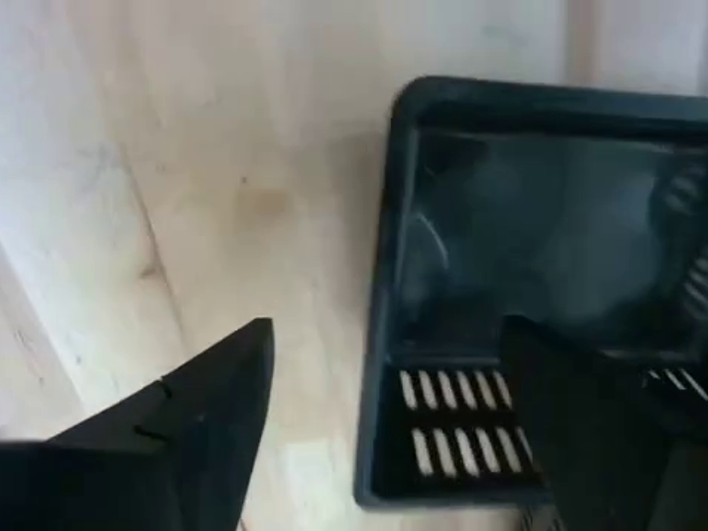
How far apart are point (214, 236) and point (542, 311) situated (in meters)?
0.121

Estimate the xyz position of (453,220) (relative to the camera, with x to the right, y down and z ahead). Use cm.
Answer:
(3.3, -1.5, 16.0)

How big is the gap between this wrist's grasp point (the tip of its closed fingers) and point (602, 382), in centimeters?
4.5

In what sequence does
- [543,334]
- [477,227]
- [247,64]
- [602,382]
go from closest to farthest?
[602,382] < [543,334] < [247,64] < [477,227]

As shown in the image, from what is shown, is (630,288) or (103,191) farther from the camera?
(630,288)

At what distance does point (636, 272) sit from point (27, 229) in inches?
8.20

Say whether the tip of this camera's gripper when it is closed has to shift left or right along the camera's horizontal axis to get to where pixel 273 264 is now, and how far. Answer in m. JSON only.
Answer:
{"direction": "left", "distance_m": 0.038}

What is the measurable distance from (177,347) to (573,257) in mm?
145

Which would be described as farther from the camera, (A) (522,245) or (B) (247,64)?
(A) (522,245)

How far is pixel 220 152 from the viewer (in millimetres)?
147

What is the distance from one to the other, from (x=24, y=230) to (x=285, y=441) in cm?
12.2

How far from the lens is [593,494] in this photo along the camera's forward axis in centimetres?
7.5

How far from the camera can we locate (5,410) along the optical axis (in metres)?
0.176

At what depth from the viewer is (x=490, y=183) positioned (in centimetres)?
15.5

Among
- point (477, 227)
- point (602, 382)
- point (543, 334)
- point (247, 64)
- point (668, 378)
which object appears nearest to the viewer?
point (602, 382)

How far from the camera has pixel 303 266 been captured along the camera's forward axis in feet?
0.545

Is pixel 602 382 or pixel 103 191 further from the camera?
pixel 103 191

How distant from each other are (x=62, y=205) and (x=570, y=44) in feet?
0.537

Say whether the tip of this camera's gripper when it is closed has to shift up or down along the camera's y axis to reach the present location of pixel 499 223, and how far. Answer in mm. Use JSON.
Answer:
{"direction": "up", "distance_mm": 33}

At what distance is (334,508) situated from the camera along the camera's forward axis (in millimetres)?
216

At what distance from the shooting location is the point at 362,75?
14.3 cm

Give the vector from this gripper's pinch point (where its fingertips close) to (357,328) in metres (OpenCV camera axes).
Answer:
(-0.009, 0.005, 0.070)

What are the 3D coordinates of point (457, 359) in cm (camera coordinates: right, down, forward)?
(4.0, 3.6, 18.4)

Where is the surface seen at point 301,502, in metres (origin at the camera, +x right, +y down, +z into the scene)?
(-0.023, 0.105, 0.213)

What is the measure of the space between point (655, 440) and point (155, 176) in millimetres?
141

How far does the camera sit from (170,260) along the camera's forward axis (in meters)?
0.159

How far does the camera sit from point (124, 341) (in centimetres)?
17.0
